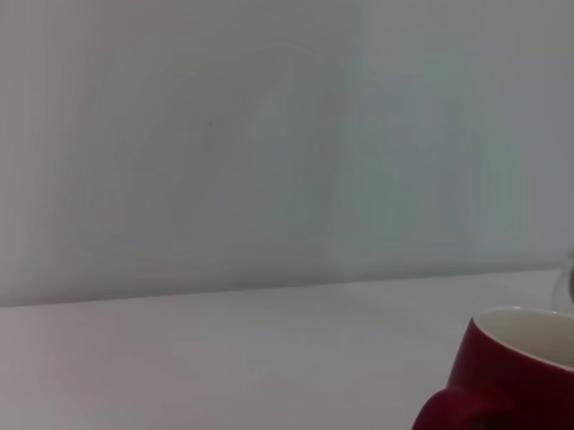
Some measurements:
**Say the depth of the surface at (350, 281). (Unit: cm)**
roughly 64.1 centimeters

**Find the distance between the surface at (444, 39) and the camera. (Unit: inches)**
roughly 24.1 inches

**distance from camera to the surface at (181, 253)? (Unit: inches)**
roughly 20.4 inches

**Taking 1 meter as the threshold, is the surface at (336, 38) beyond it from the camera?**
no

